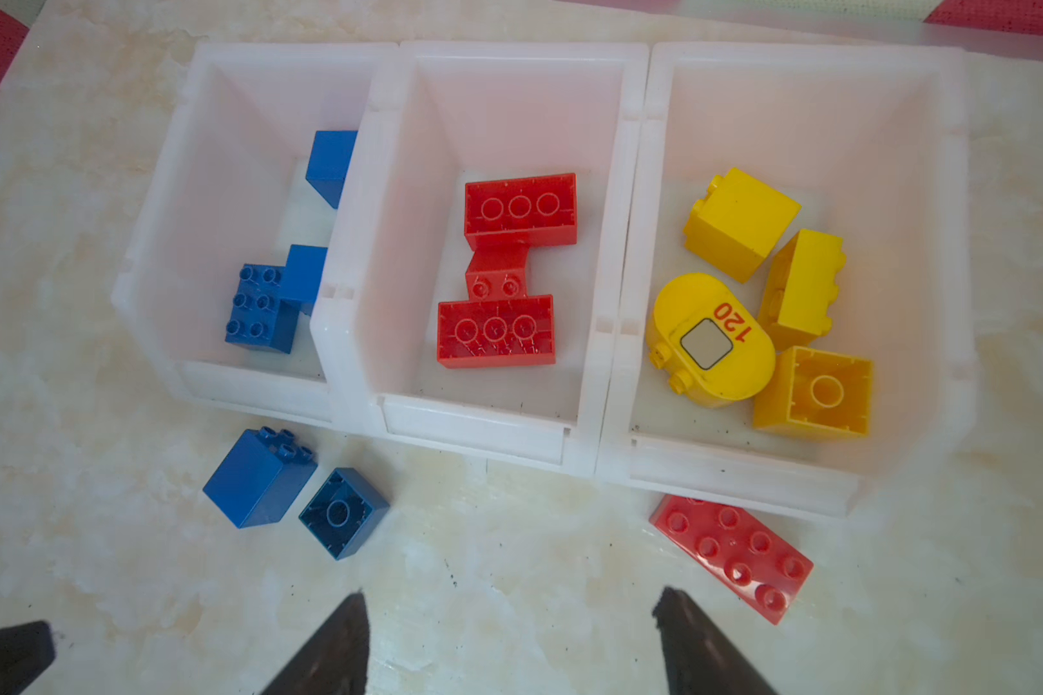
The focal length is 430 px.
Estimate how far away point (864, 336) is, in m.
0.192
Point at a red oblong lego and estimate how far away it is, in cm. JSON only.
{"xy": [522, 210], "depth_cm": 25.2}
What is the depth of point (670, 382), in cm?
22.6
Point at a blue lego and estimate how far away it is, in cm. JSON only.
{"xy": [346, 508], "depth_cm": 23.1}
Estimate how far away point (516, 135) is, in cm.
24.5
